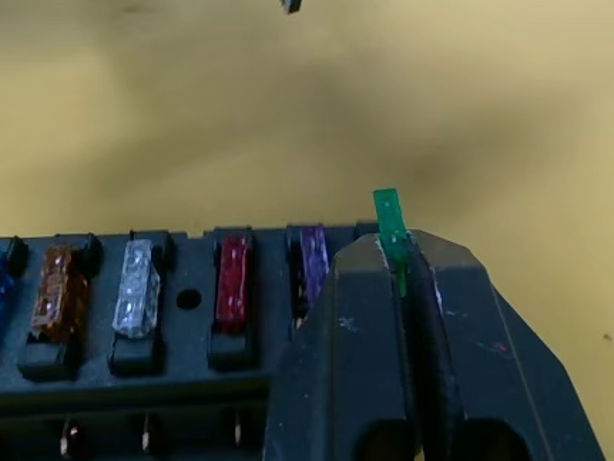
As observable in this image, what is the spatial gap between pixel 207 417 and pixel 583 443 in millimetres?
71

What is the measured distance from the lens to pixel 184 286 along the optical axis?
113 millimetres

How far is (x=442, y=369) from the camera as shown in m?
0.065

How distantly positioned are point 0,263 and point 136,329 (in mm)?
31

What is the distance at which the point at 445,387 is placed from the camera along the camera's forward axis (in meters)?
0.063

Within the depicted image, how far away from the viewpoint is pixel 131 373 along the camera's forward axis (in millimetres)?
103

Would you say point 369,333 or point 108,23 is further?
point 108,23

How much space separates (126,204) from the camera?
0.503 feet

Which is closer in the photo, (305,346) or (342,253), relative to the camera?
(305,346)

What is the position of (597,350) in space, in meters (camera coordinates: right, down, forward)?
(0.067, 0.028, 0.127)

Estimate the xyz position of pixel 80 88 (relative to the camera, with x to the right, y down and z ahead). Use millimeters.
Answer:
(-72, -45, 181)

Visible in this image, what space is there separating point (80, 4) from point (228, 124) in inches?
3.44

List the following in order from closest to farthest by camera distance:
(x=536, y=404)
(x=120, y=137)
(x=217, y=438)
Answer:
(x=536, y=404)
(x=217, y=438)
(x=120, y=137)

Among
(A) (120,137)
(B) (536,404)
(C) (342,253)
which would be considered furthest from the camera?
(A) (120,137)

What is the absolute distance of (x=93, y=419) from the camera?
0.352 ft

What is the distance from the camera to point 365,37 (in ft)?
0.643

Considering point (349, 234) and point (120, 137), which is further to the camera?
point (120, 137)

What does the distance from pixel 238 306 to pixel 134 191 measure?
67mm

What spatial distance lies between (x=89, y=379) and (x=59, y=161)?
8.2 centimetres

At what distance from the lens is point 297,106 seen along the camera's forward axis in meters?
0.175

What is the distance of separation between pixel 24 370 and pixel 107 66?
11.8 cm

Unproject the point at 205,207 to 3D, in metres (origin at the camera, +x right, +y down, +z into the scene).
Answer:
(-0.027, -0.006, 0.153)

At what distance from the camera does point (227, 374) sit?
102 mm
